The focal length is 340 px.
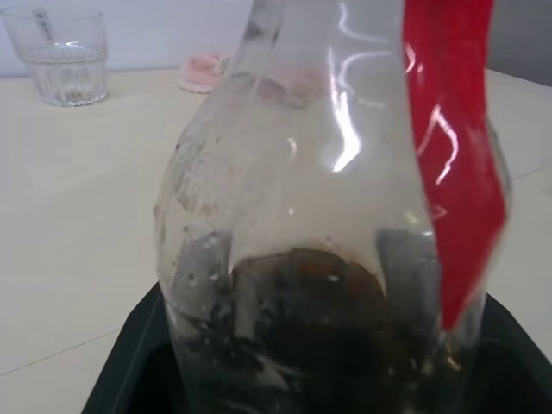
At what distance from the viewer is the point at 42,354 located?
140 mm

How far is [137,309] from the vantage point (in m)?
0.071

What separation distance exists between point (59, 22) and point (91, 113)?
0.117m

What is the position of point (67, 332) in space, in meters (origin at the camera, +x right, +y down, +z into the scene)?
(-0.094, 0.056, 0.149)

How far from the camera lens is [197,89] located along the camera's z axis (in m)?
0.411

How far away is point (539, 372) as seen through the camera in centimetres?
6.1

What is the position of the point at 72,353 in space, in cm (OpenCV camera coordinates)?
(-8.7, 6.2, 14.2)

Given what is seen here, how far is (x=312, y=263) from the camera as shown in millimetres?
76

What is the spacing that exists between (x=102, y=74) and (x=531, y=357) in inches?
16.58

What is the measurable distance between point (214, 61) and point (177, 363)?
0.440 metres

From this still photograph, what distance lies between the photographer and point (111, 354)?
6.2cm

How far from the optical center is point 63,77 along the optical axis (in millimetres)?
341

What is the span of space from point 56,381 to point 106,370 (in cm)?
10.1

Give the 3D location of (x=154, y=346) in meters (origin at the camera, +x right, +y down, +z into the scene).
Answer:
(-0.023, 0.025, 0.062)

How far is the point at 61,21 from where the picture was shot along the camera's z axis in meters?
0.369

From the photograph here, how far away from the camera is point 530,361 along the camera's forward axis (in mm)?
62
